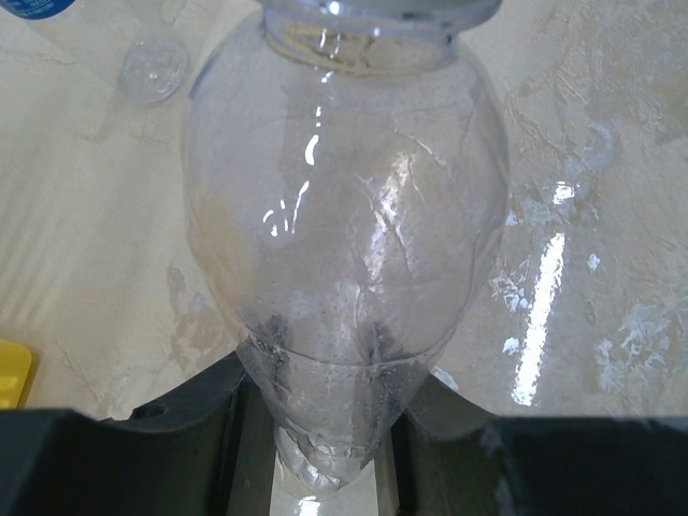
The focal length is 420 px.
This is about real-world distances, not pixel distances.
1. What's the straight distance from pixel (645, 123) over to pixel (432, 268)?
160 mm
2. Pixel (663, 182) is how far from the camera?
249 mm
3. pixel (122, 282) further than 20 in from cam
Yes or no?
no
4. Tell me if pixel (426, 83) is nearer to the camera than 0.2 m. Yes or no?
no
